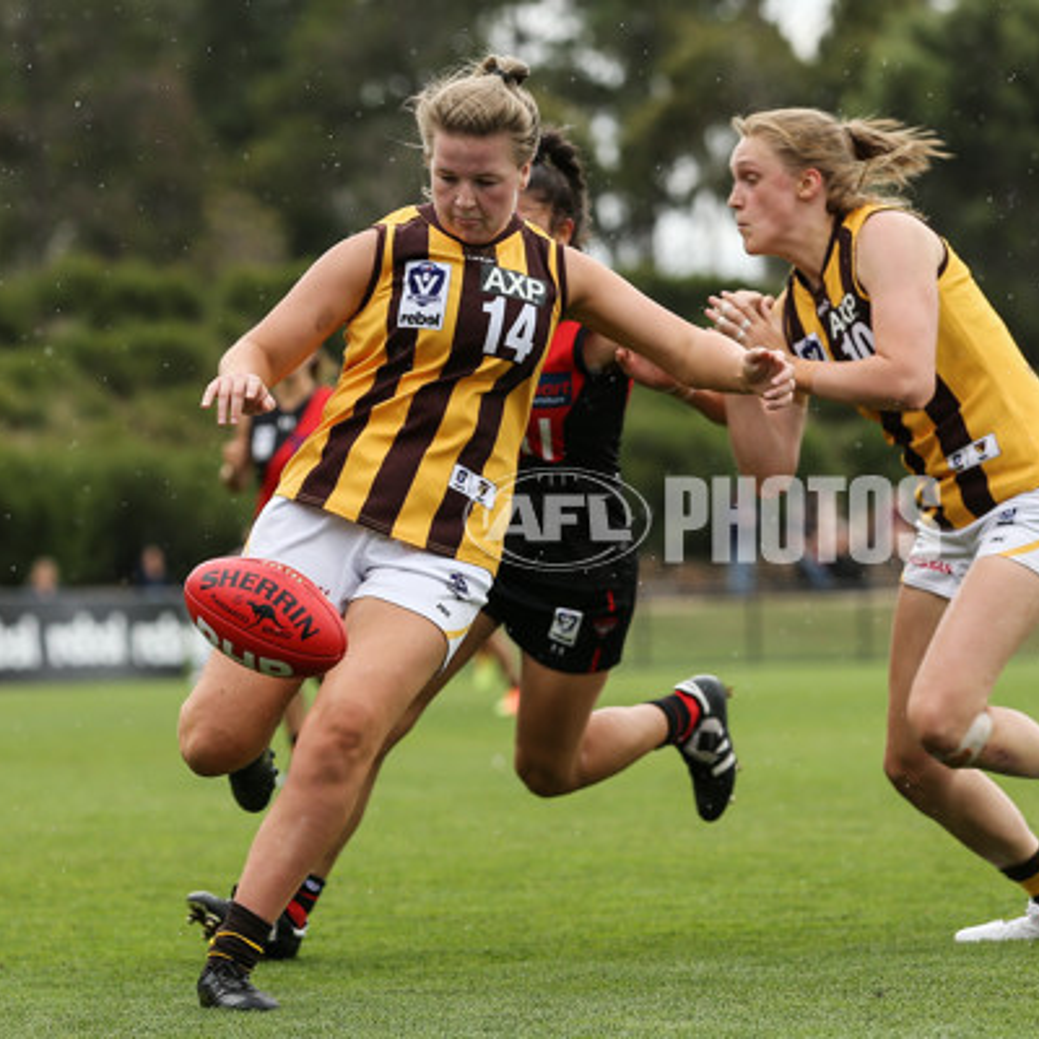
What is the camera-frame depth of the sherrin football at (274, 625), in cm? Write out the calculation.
Edge pixels: (185, 579), (342, 658)
True size across the line of sight: about 37.9 cm
Apparent size = sqrt((342 - 185)^2 + (658 - 579)^2) = 176 px
Focal length: about 4370 px
Distance = focal length * true size / apparent size = 4370 * 37.9 / 176 = 941.0 cm
